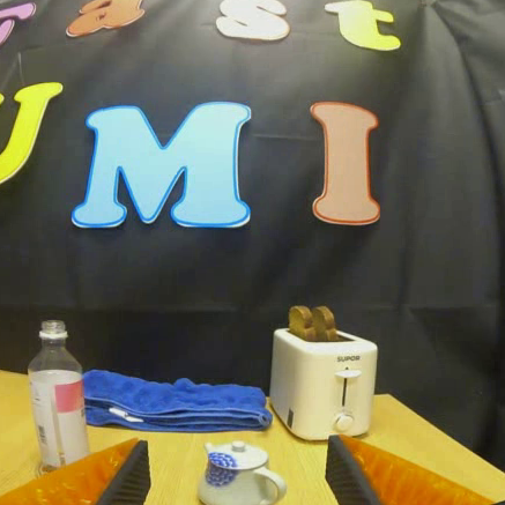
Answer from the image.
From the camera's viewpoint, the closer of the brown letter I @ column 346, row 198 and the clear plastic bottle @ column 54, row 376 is the clear plastic bottle.
